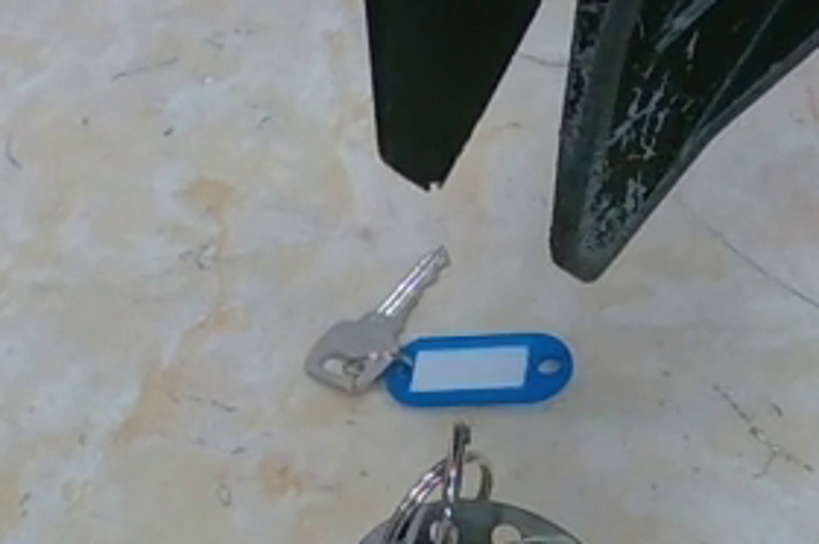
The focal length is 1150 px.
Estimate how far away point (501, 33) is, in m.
0.185
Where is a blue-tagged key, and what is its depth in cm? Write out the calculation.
Position in the image: (498, 369)
Opposite edges: (387, 375), (571, 366)
Span in the image = √((571 − 387)² + (375 − 366)²) = 184 px
Physical span ≈ 4.8 cm
Distance = focal length × physical span ÷ span in the image = 1150 × 4.8 ÷ 184 = 30.0 cm
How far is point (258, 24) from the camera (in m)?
0.402
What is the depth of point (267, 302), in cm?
32.6
